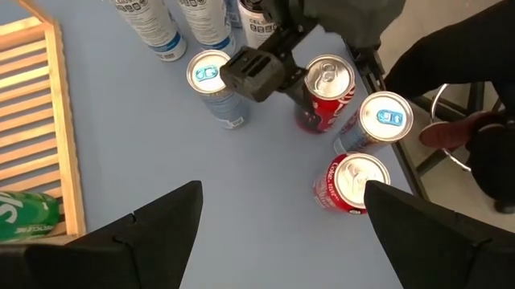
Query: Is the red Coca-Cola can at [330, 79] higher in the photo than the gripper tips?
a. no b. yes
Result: b
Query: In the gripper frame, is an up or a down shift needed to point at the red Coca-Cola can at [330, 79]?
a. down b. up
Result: b
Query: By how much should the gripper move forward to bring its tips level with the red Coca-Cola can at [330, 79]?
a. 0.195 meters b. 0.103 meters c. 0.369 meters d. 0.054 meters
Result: a
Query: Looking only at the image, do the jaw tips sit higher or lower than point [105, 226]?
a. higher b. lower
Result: a
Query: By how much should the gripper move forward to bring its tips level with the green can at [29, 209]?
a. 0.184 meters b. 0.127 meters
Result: a
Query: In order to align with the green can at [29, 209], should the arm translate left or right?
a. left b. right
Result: a
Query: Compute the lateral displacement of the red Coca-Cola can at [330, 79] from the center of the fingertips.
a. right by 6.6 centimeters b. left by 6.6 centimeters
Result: a
